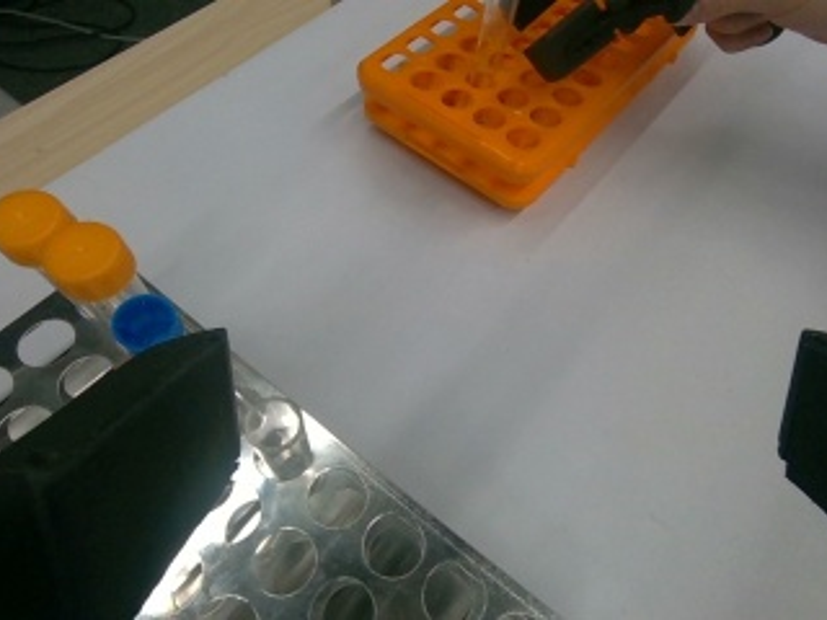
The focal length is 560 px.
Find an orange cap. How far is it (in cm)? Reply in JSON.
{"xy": [29, 213], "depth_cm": 15.8}
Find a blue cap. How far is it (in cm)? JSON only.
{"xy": [148, 324], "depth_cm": 14.9}
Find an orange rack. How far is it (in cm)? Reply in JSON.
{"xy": [500, 125], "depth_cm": 30.9}
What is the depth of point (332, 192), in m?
0.331
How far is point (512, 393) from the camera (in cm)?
27.6
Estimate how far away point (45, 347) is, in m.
0.195
